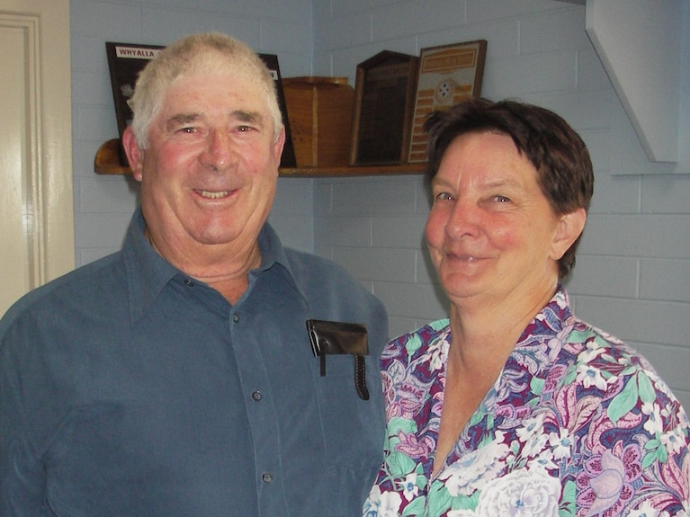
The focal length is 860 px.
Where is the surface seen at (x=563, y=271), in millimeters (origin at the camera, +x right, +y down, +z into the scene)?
(409, 25, 1622)

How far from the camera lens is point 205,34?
1.55 m

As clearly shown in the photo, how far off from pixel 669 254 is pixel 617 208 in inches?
8.4

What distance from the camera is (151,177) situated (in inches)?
61.8

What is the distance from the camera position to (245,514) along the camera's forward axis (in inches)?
55.3

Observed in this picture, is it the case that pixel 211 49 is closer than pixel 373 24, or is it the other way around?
pixel 211 49

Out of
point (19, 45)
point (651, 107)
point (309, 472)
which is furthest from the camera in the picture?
point (19, 45)

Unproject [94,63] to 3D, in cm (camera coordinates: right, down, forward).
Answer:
(-93, -72, 318)

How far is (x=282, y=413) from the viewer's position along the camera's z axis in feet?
4.92

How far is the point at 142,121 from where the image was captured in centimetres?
156

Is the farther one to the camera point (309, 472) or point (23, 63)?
point (23, 63)

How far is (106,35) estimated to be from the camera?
3.21m

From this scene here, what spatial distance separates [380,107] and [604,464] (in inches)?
81.8

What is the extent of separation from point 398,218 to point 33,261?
1.37 m

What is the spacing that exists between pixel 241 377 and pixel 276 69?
2.24m

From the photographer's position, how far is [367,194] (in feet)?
11.4

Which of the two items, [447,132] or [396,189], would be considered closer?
[447,132]

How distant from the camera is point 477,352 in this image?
1593 millimetres

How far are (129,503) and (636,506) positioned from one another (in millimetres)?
780

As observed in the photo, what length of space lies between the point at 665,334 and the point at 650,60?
757 millimetres

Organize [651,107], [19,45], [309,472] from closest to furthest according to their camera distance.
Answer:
1. [309,472]
2. [651,107]
3. [19,45]

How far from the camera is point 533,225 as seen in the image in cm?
150

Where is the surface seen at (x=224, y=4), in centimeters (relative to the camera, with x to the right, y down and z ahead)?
(-49, -103, 349)
